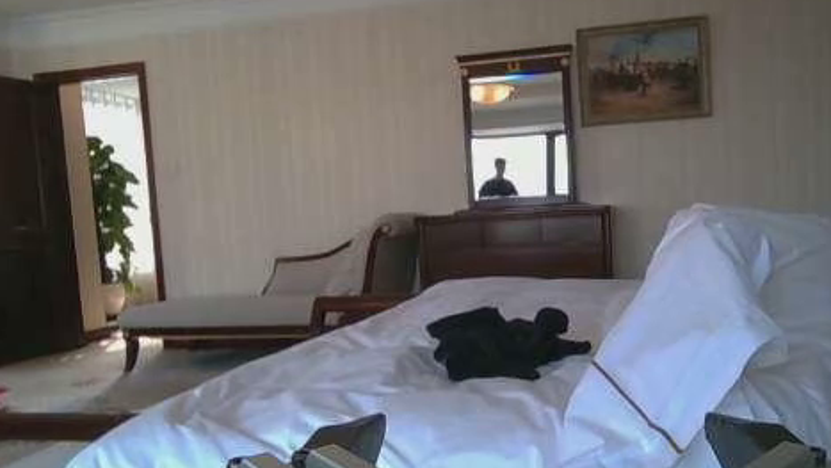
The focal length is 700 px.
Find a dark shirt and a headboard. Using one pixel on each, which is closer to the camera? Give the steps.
Dark shirt: pixel (495, 187), depth ≈ 450.8 cm
Headboard: pixel (563, 241), depth ≈ 401.1 cm
Comparison: 401.1 < 450.8
Closer: headboard
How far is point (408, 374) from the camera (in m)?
1.188
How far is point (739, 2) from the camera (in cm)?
415.5
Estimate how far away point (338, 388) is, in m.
1.104
